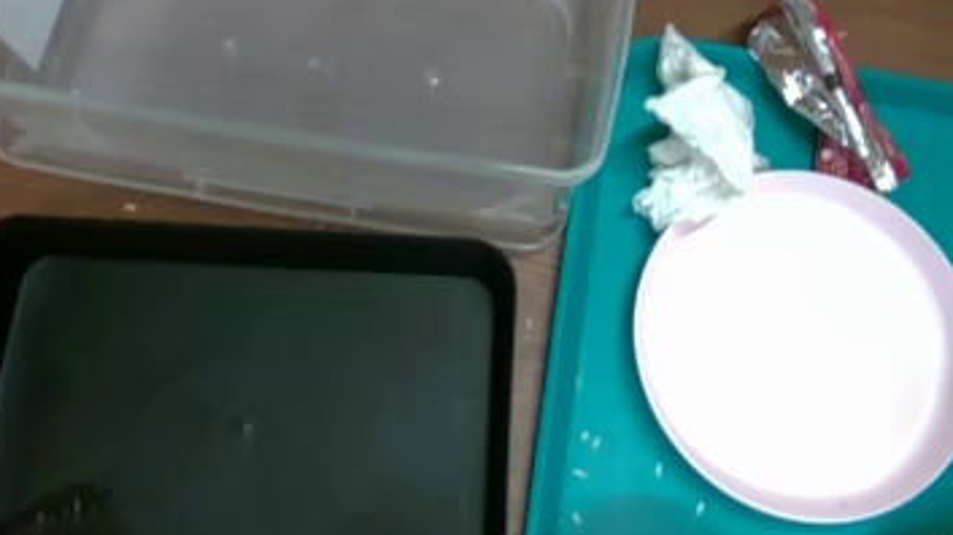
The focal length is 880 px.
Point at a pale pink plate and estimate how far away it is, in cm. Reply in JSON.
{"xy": [805, 325], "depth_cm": 48.0}
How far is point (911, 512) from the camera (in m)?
0.454
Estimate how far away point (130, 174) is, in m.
0.474
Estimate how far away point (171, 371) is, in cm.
44.7
